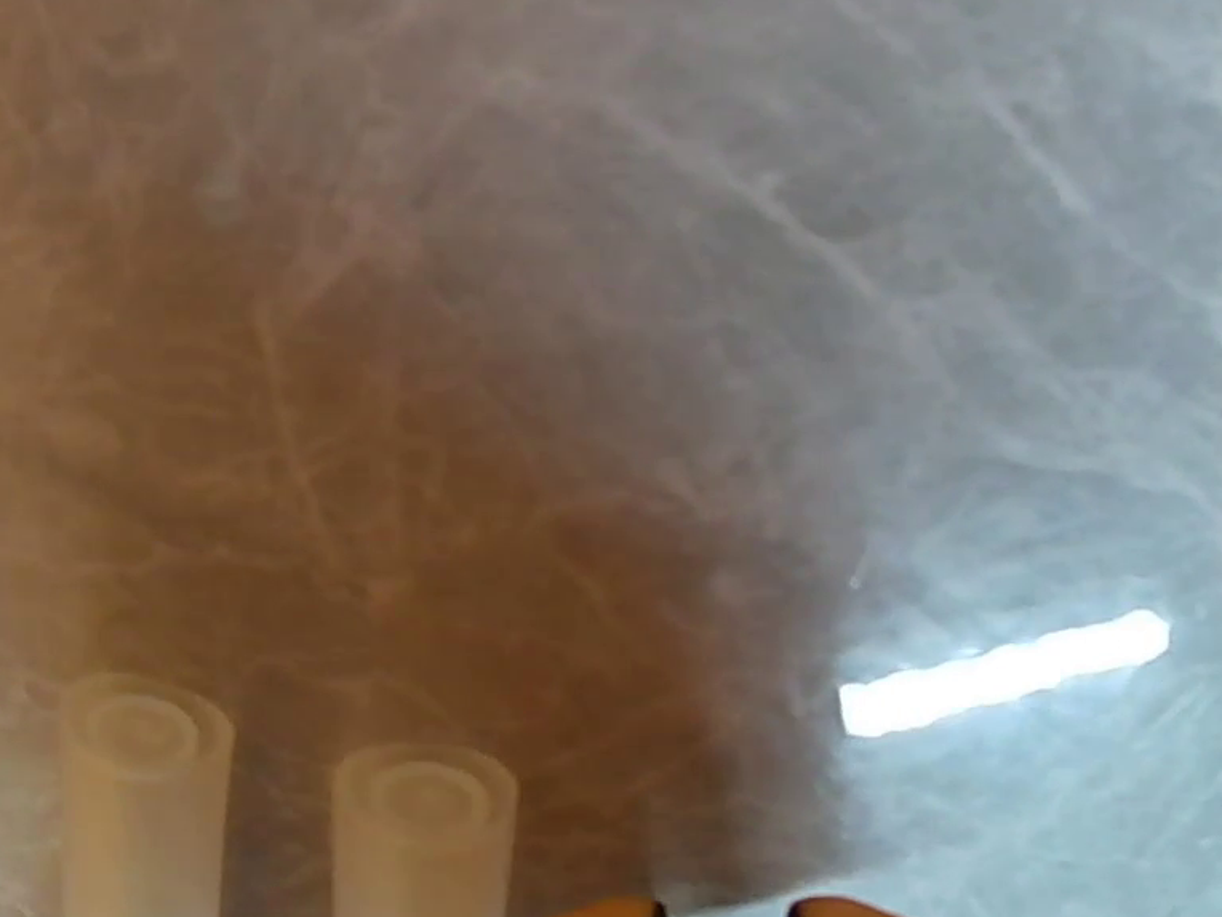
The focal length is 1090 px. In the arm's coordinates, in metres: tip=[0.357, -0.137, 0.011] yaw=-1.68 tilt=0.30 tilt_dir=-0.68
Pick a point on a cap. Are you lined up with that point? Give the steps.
Cap: at (421, 818)
Spot straight below the gripper: (640, 886)
Error right in the image ≈ -0.018 m
Error up in the image ≈ 0.012 m
Image right, in the arm's axes = (cos(yaw), sin(yaw)) = (cos(-1.68), sin(-1.68)) = (-0.109, -0.994)
Image up, in the arm's axes = (-sin(yaw), cos(yaw)) = (0.994, -0.109)
Move = error right × image right + error up × image up = -0.018 × (-0.109, -0.994) + 0.012 × (0.994, -0.109) = (0.014, 0.017) m
Target = tip + move = (0.357, -0.137) + (0.014, 0.017) = (0.371, -0.120) m
Length of the move = √(0.014² + 0.017²) = 0.022 m
Lined up (within 0.02 m)? 0.022 ≥ 0.02, so no
